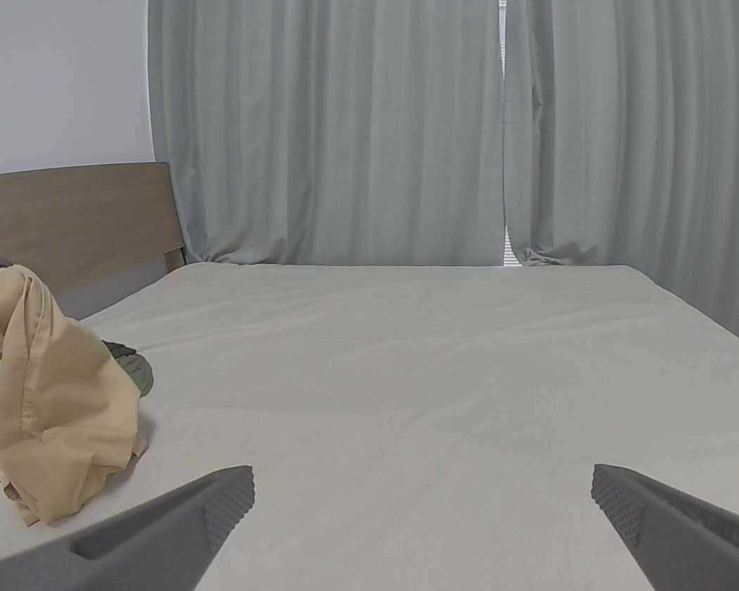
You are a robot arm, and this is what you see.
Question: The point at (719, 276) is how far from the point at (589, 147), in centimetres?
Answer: 82.6

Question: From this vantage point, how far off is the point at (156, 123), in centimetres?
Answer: 144.3

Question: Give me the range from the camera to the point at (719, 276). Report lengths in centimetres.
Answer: 113.0

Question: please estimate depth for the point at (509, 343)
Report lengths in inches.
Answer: 29.8

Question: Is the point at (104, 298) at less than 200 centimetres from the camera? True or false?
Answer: true

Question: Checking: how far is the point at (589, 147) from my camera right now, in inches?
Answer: 45.4

